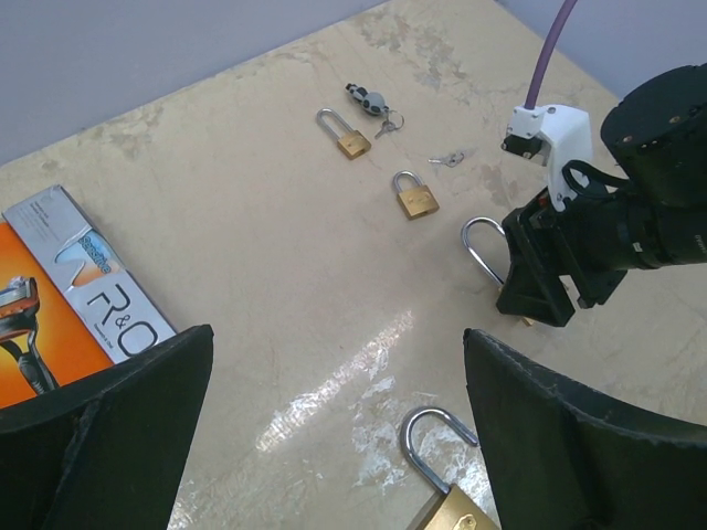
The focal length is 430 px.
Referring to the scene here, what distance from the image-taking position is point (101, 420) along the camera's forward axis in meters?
0.08

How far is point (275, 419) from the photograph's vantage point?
35.1cm

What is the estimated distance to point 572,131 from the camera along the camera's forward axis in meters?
0.30

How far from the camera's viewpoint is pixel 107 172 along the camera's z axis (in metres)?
0.42

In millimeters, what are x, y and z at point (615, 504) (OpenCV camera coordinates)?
(37, 34, 62)

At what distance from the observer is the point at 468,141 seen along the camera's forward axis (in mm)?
528

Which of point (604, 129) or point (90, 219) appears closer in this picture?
point (604, 129)

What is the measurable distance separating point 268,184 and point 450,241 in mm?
199

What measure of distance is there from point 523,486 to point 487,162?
472 mm

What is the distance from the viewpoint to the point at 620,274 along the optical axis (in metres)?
0.34

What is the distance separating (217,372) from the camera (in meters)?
0.36

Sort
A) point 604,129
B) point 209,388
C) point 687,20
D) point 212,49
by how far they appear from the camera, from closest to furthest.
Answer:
1. point 604,129
2. point 209,388
3. point 212,49
4. point 687,20

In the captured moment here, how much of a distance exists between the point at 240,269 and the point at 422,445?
0.23m

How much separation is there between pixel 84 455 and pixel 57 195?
35.7 centimetres

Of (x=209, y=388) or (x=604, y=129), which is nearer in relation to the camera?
(x=604, y=129)

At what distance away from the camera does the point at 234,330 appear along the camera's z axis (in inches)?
14.83

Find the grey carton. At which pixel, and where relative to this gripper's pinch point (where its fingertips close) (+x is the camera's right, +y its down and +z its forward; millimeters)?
[94, 276], offset (-200, -18, 185)

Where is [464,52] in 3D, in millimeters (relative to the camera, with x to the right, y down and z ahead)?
(147, -306, 605)
